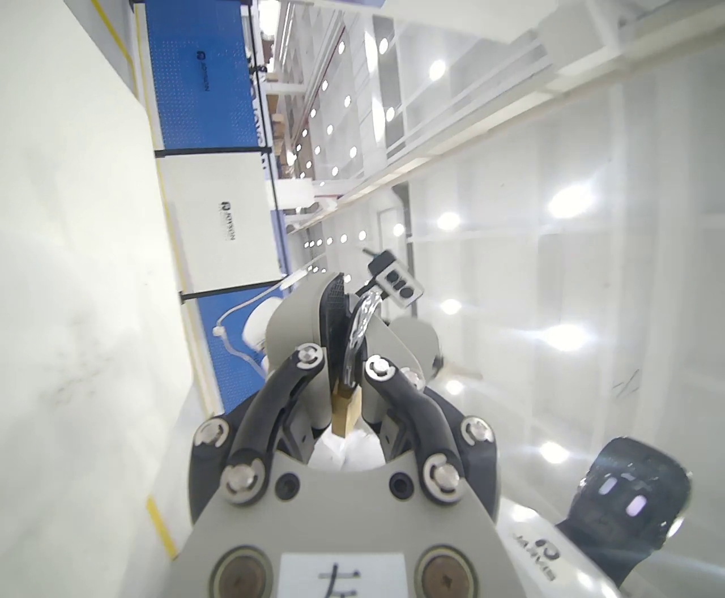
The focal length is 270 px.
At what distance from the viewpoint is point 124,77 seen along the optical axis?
6.418 feet

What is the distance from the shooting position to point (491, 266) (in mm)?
6600

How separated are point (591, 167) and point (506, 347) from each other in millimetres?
4203

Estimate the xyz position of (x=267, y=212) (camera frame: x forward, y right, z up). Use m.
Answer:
(2.926, -0.919, 0.940)

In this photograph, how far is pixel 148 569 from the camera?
134.4 cm

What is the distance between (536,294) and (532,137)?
3178 mm

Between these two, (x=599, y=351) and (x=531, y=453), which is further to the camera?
(x=531, y=453)

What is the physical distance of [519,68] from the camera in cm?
444.3

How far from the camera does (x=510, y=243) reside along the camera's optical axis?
6.076 m

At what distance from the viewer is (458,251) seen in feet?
24.124

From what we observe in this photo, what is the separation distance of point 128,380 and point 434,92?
799.1cm

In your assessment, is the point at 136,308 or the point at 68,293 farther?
the point at 136,308

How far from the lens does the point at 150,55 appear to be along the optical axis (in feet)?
7.479

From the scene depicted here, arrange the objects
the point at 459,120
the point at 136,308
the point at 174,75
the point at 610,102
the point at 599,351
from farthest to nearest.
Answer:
the point at 459,120
the point at 599,351
the point at 610,102
the point at 174,75
the point at 136,308

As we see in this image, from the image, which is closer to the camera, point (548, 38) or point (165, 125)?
point (165, 125)

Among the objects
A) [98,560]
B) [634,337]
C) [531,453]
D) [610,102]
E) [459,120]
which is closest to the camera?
[98,560]

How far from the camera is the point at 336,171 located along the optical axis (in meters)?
9.677

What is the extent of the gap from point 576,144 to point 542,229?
1.590 metres

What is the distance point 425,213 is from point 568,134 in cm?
396.2

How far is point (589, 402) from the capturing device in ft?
17.391

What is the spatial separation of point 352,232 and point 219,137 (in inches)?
307.18

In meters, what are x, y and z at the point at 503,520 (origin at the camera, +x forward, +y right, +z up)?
(0.411, 0.242, -0.357)

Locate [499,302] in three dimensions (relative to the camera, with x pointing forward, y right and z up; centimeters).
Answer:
(659.4, 362.8, -10.1)
